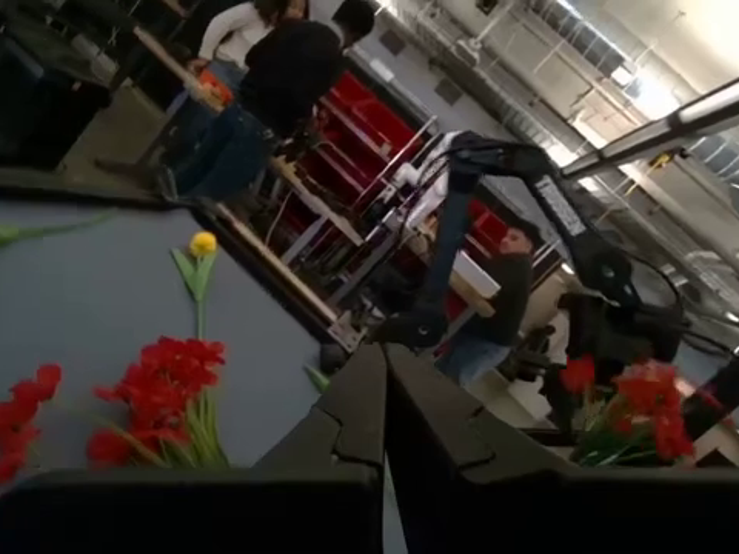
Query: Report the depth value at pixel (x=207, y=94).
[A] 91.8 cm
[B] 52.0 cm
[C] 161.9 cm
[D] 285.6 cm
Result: D
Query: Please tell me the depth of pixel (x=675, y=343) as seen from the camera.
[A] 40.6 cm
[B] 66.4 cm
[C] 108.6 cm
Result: B
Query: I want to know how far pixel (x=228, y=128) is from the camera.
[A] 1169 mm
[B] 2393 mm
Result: B
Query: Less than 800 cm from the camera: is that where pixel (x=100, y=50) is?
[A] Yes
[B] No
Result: A
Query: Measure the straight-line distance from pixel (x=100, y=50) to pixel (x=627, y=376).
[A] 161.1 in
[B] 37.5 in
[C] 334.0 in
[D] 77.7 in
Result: A
